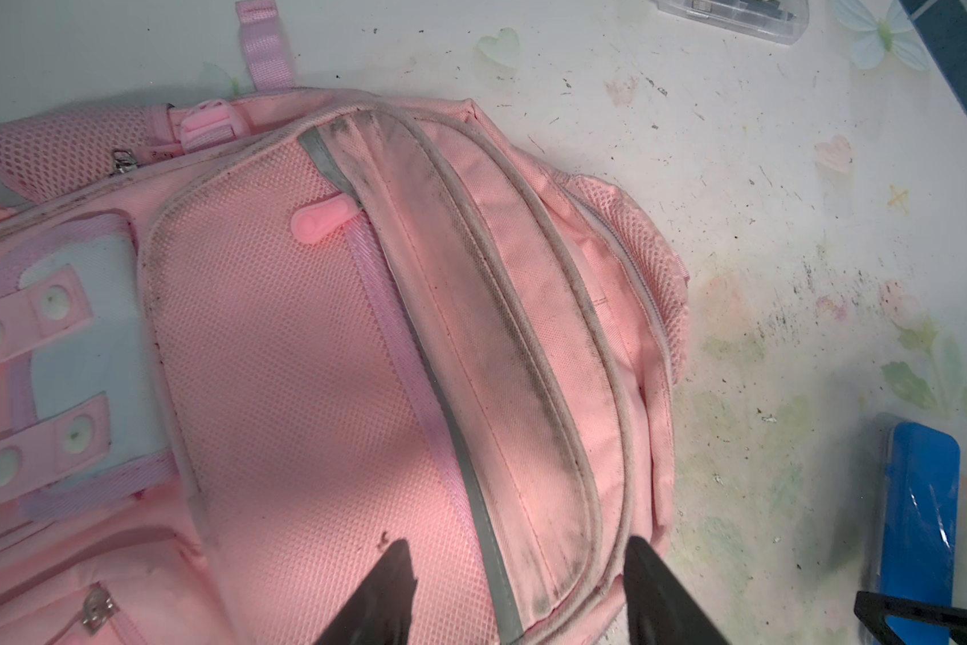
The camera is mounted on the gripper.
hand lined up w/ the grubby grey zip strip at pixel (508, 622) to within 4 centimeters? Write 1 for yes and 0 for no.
0
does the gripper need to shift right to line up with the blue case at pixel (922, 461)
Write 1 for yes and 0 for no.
1
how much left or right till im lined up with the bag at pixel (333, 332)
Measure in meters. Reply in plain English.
The side-to-side move that centers the gripper on the bag at pixel (333, 332) is 0.077 meters to the left.
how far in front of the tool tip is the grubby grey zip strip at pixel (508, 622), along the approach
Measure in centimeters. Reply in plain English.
To be level with the grubby grey zip strip at pixel (508, 622), the gripper must still advance 2.5 centimeters.
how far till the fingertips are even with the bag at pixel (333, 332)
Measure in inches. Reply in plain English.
To be level with the bag at pixel (333, 332), the gripper must still advance 3.5 inches.
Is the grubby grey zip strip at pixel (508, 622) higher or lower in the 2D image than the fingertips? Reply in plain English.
The grubby grey zip strip at pixel (508, 622) is lower in the 2D image.
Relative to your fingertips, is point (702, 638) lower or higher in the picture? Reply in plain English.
In the picture, point (702, 638) appears lower than the fingertips.
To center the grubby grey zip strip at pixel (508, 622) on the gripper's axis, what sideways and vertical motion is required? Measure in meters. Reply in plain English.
The sideways and vertical offset from the gripper's axis to the grubby grey zip strip at pixel (508, 622) is 0.001 meters to the left and 0.072 meters down.
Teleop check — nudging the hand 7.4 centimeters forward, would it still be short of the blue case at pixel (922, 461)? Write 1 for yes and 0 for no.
1
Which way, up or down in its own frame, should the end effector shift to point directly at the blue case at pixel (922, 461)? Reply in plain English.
In gripper coordinates, the vertical direction toward the blue case at pixel (922, 461) is down.
